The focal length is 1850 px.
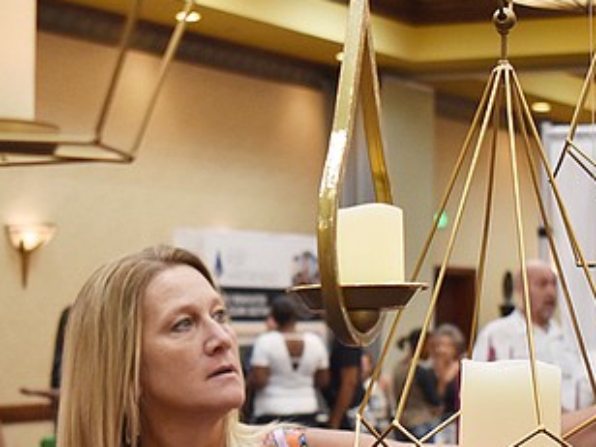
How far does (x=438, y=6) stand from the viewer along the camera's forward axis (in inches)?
493

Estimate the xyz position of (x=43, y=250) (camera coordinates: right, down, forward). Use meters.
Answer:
(-1.55, 0.16, 11.17)

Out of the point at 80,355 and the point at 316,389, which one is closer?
the point at 80,355

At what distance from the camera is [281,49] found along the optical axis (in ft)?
41.1

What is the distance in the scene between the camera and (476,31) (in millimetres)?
12501

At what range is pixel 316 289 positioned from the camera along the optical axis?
167 cm

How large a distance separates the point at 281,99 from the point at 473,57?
149 centimetres

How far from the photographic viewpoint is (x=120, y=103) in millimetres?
11436

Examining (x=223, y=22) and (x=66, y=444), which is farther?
(x=223, y=22)

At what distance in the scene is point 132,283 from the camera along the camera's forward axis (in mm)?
2171

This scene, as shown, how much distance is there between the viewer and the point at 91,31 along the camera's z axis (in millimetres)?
11206

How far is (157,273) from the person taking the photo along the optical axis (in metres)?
2.18

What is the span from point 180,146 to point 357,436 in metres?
10.1

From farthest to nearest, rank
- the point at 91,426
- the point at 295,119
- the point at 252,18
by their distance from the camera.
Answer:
the point at 295,119 → the point at 252,18 → the point at 91,426

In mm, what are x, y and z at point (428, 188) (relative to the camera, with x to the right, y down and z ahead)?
(966, -257, 13726)

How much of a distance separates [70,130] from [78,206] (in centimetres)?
71

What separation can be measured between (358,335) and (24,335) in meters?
9.53

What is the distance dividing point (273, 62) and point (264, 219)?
1113 mm

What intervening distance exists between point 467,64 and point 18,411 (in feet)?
12.8

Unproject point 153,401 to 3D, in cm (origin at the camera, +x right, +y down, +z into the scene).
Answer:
(-17, 21, 216)

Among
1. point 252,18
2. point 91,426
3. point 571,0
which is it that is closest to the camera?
point 91,426

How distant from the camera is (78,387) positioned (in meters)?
2.17

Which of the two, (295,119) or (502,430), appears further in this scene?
(295,119)
